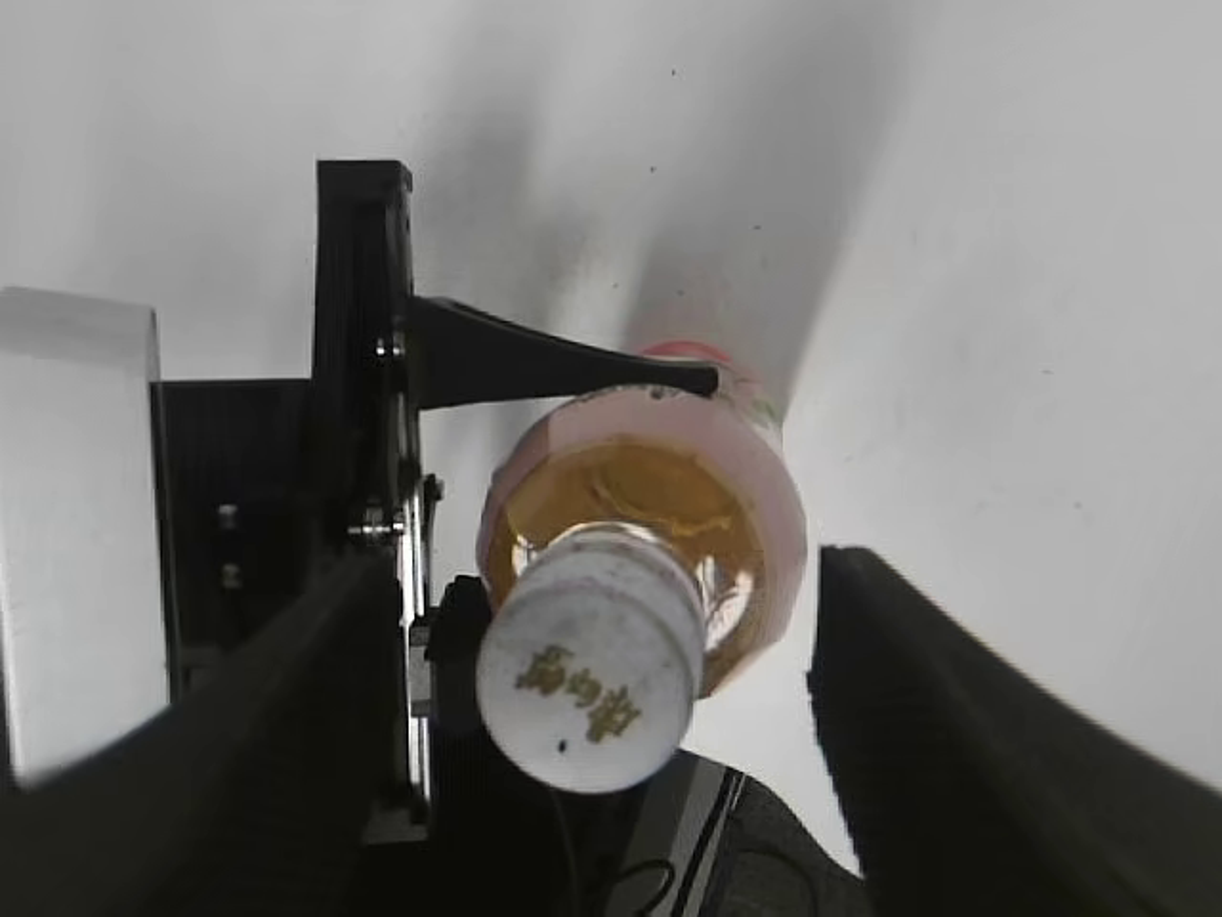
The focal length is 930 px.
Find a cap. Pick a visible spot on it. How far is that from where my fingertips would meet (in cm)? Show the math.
Where the fingertips would meet: pixel (606, 620), depth ≈ 12.1 cm
Cap: pixel (589, 658), depth ≈ 11.7 cm
Forward = object depth − fingertip depth = 11.7 − 12.1 = -0.4 cm
Right of the fingertips ≈ -0.2 cm
Down from the fingertips ≈ 0.4 cm
Total distance = √(forward² + right² + down²) = √((-0.4)² + (-0.2)² + 0.4²) = 0.6 cm
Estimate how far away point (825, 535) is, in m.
0.336
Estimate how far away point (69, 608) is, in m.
0.132
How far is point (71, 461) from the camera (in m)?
0.130
